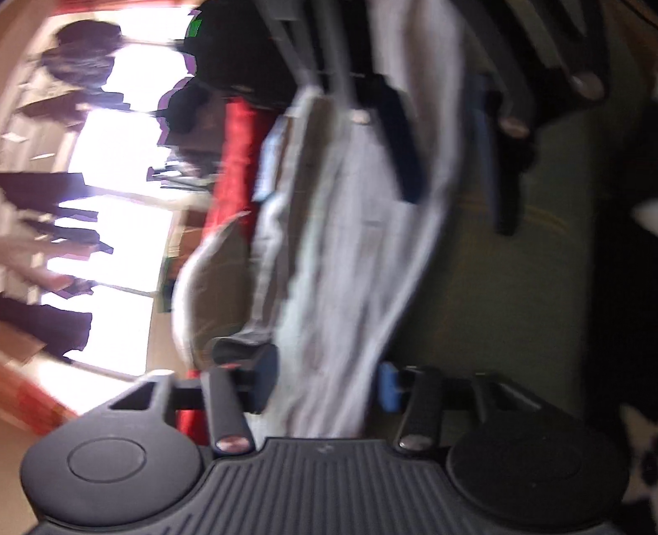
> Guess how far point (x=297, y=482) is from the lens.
About 4.7 cm from the camera.
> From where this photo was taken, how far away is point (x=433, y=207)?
13.9 cm from the camera.
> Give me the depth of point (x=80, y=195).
I'd estimate 130.3 cm.
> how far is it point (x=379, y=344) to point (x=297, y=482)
About 10.4 cm.
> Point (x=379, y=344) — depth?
14.7 cm or so.
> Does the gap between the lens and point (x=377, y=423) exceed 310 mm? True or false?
False
